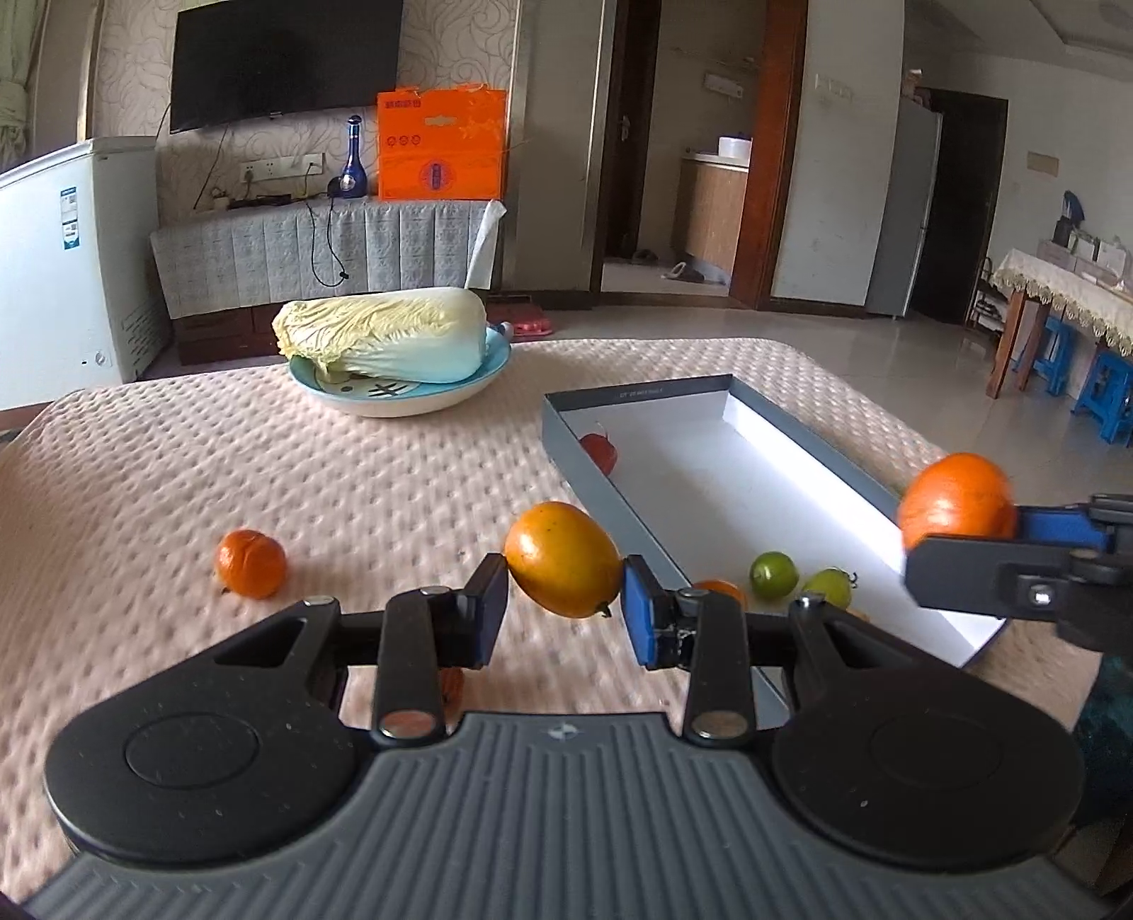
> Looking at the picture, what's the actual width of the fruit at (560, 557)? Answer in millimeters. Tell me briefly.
roughly 36 millimeters
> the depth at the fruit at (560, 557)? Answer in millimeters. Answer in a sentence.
It's about 142 millimeters away.
